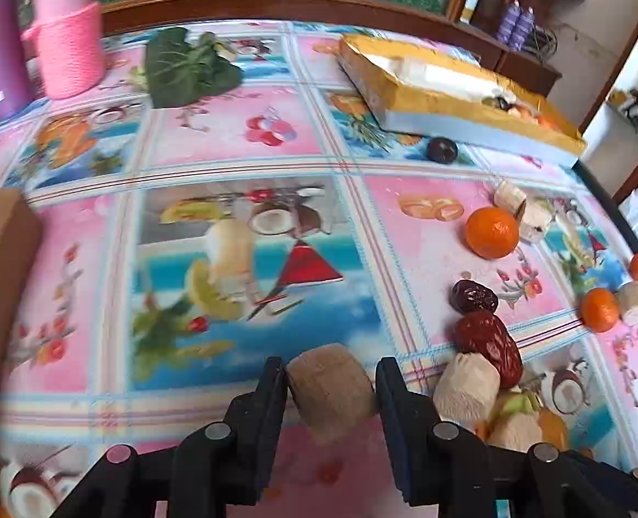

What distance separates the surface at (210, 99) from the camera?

27.3 cm

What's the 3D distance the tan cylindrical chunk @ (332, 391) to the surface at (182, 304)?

8.6 cm

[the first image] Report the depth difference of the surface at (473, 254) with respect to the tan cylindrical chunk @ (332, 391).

9.6 cm

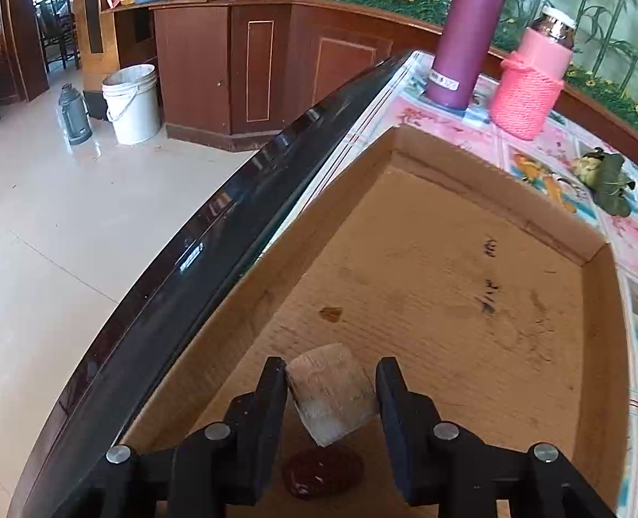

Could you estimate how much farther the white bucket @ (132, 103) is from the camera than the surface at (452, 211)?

110.6 cm

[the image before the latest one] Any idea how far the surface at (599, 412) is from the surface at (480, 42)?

142.9 cm

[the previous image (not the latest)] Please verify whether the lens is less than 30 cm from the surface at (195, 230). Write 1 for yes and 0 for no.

1

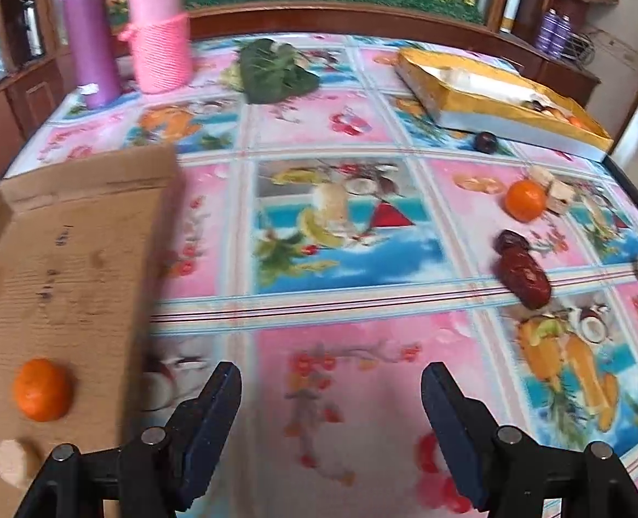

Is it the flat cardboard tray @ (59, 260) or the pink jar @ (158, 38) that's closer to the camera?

the flat cardboard tray

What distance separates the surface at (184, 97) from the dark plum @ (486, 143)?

34.4 cm

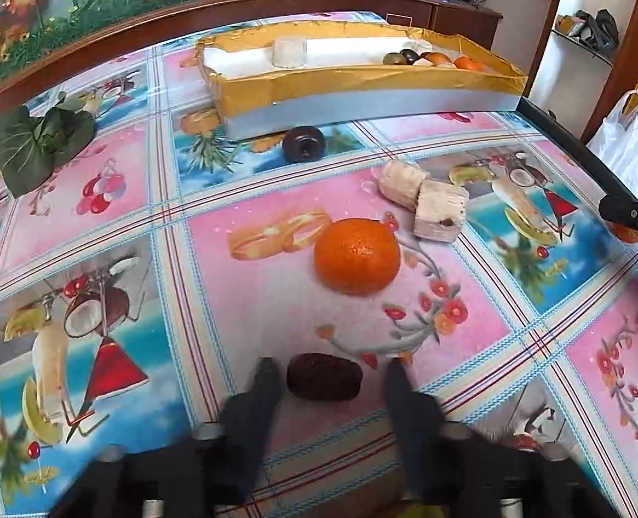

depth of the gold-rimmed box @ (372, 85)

21.2 cm

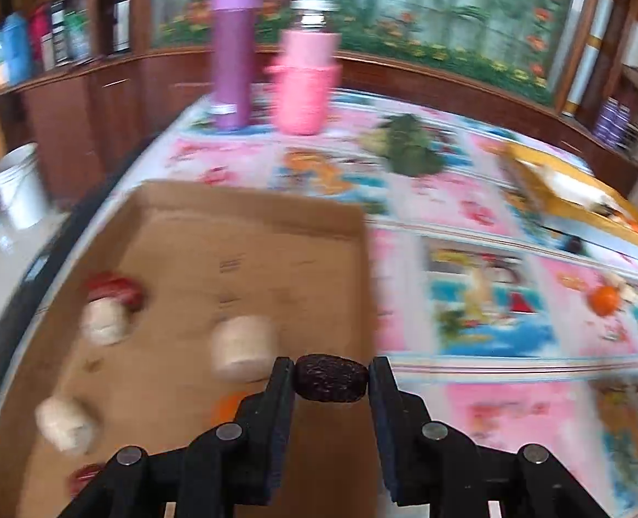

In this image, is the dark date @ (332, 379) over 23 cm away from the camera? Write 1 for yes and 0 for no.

0

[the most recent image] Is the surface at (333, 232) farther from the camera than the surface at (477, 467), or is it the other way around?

the surface at (333, 232)

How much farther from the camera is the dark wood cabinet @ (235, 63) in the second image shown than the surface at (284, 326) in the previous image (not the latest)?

105.0 cm

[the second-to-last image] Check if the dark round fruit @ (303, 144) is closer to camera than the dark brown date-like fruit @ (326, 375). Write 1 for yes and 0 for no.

0

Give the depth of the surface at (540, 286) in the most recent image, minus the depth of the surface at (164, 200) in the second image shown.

-99.4 cm

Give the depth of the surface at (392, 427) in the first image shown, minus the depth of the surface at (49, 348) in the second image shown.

-73.9 cm

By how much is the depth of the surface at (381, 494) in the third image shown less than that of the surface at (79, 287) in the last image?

7.3 cm

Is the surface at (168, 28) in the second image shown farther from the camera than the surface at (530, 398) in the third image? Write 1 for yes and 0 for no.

1

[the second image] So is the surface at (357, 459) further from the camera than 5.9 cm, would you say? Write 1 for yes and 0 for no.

1

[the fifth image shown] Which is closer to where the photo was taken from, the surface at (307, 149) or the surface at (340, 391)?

the surface at (340, 391)

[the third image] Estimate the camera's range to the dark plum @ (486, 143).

29.5 cm

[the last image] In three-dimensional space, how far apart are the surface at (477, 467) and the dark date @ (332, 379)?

6.1 cm

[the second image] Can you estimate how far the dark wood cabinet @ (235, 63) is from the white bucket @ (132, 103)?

59.2 cm

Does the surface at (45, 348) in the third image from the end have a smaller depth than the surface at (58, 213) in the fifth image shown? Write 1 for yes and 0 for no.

1

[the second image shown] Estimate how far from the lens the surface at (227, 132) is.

143.2 cm

